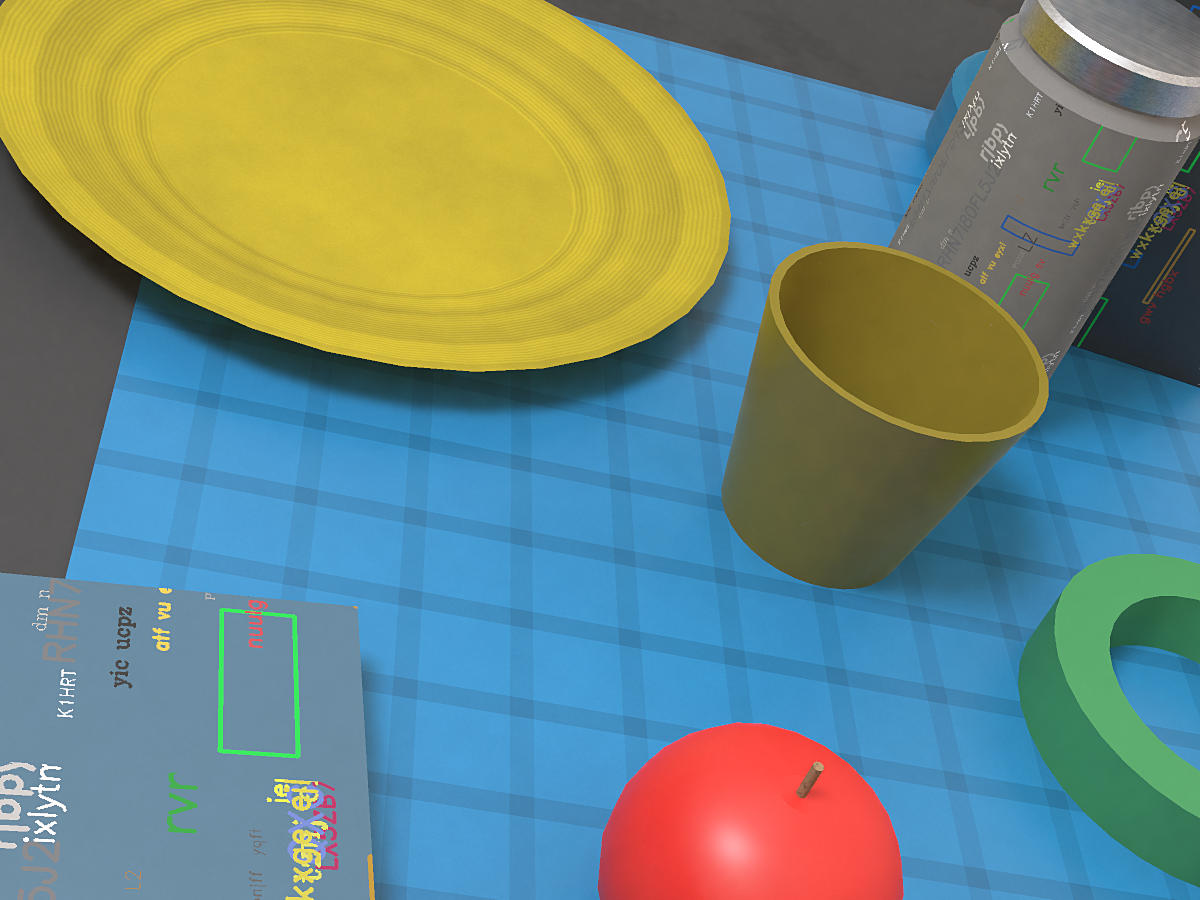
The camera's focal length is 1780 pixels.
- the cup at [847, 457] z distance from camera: 0.501 meters
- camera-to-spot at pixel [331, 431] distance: 0.529 meters
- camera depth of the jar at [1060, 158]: 0.545 meters
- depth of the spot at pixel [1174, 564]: 0.568 meters
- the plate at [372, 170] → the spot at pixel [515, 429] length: 0.127 meters
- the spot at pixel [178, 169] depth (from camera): 0.592 meters
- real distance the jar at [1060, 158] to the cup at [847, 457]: 0.124 meters
